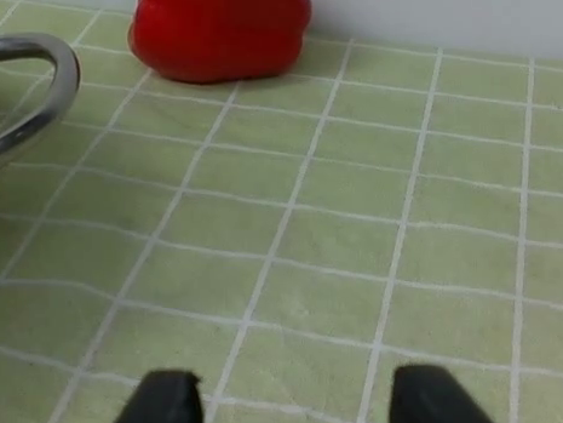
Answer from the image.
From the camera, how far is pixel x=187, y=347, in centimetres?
It's roughly 39.3 centimetres from the lens.
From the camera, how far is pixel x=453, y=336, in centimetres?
It's roughly 40.3 centimetres from the lens.
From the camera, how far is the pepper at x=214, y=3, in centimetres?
It's roughly 52.4 centimetres from the lens.
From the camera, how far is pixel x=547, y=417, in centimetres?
It's roughly 37.0 centimetres from the lens.
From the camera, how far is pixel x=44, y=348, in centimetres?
It's roughly 38.9 centimetres from the lens.
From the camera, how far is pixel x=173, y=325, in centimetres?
It's roughly 40.2 centimetres from the lens.
